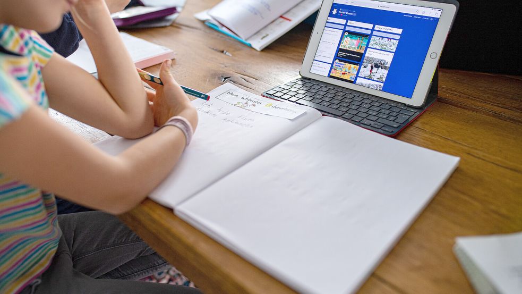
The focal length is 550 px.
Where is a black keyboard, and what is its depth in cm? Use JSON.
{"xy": [347, 105], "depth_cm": 84.8}
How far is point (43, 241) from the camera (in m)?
0.72
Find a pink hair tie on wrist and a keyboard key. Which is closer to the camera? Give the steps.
Pink hair tie on wrist: at (181, 126), depth ≈ 71.3 cm
Keyboard key: at (321, 107), depth ≈ 84.5 cm
Compare the depths: 71.3 < 84.5
Closer: pink hair tie on wrist
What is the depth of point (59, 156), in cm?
58.1
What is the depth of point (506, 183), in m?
0.68
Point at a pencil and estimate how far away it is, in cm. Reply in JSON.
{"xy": [183, 87], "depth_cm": 82.8}
